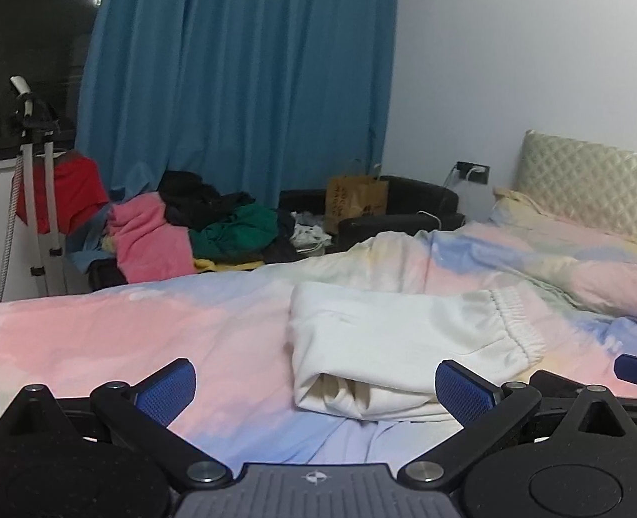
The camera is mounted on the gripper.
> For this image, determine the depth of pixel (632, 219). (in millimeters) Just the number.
933
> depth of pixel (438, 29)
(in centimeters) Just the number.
162.5
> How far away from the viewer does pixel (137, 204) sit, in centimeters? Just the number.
134.2
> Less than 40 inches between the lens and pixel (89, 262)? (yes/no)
No
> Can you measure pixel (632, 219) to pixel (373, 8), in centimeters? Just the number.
172.7
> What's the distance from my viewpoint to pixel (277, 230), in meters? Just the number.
1.306
